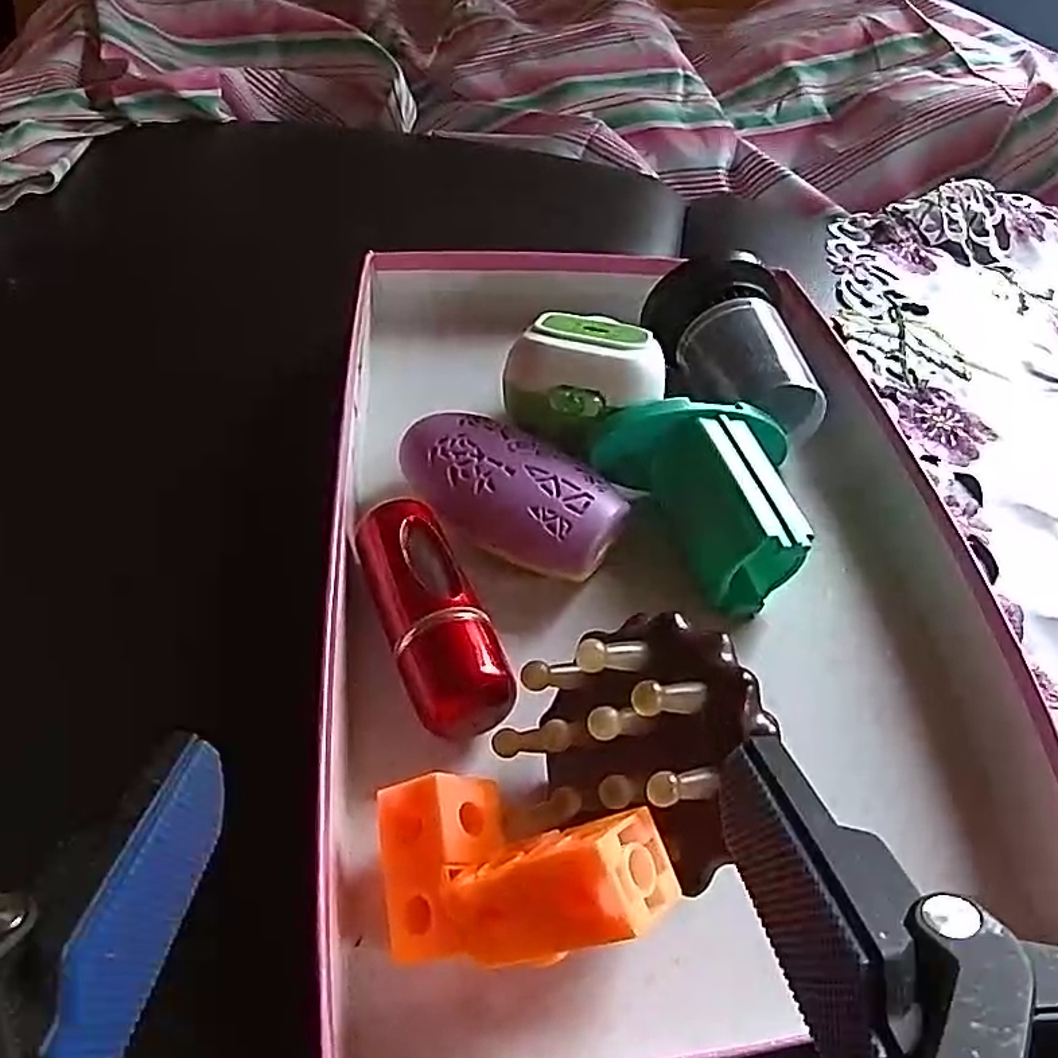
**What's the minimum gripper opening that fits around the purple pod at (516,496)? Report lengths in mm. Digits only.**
37

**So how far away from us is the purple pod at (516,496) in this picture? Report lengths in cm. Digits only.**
23.8

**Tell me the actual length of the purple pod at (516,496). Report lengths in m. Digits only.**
0.072

